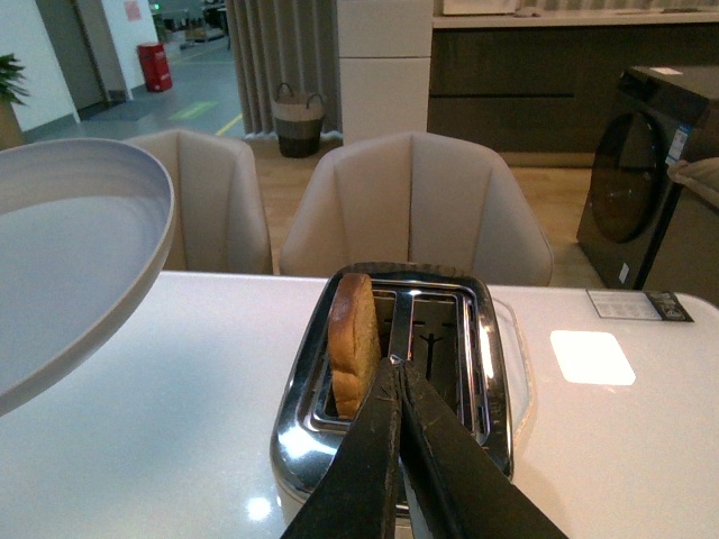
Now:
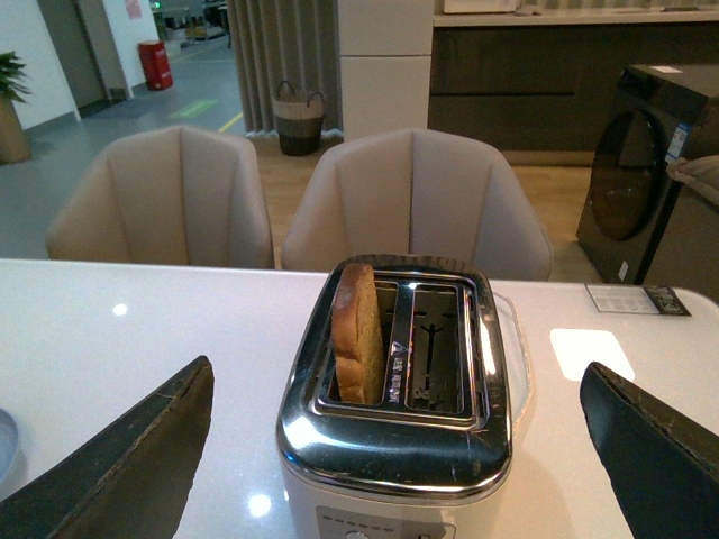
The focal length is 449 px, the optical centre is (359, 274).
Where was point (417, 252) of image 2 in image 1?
[416, 258]
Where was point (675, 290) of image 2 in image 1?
[677, 295]
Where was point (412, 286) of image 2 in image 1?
[411, 295]
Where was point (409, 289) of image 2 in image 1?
[408, 298]
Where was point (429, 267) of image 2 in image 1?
[428, 274]
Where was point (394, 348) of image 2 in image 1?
[393, 361]
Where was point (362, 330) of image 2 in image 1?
[359, 343]
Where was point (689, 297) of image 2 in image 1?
[692, 302]
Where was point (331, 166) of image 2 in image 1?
[330, 170]
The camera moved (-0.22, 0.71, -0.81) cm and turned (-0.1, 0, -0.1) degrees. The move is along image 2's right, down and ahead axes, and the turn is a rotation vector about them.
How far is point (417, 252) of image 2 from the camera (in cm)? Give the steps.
In image 1: (416, 258)
Lens distortion: small
Corrected for the turn = (416, 258) rotated by (0.1, 0, 0.1) degrees = (416, 257)
Parallax in y = 257 − 252 = 5 px, too small to triangulate
Depth by eye ≈ 94.0 cm
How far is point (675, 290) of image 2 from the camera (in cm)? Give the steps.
In image 1: (677, 295)
Lens distortion: small
Corrected for the turn = (677, 295) rotated by (0.1, 0, 0.1) degrees = (677, 295)
Parallax in y = 295 − 290 = 5 px, too small to triangulate
Depth by eye ≈ 71.6 cm
